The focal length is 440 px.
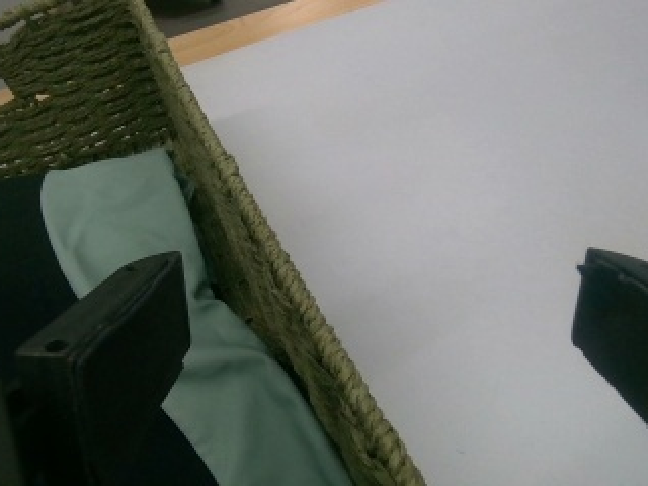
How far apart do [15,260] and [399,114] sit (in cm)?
27.2

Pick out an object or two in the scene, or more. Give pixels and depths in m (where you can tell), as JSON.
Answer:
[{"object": "basket wall", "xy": [239, 252]}, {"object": "green cloth", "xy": [116, 225], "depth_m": 0.218}]

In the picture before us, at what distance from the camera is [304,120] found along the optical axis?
0.353 meters

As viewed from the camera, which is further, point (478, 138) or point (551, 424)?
point (478, 138)

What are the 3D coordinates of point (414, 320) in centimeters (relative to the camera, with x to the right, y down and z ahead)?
(5.1, 4.4, 24.6)

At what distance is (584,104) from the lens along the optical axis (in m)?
0.340

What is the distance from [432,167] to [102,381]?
0.282m

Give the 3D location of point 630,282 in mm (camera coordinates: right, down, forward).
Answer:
(54, 7, 75)

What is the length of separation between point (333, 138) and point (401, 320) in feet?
0.520

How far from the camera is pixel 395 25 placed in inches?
16.81

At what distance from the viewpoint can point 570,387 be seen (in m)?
0.218

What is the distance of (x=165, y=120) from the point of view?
0.338m

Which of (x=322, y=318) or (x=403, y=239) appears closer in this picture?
(x=322, y=318)

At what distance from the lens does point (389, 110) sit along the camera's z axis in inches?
13.89

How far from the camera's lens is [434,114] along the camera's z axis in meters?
0.346

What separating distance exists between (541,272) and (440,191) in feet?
0.275

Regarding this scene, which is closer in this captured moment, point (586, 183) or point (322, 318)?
point (322, 318)

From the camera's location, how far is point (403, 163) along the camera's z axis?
317 mm
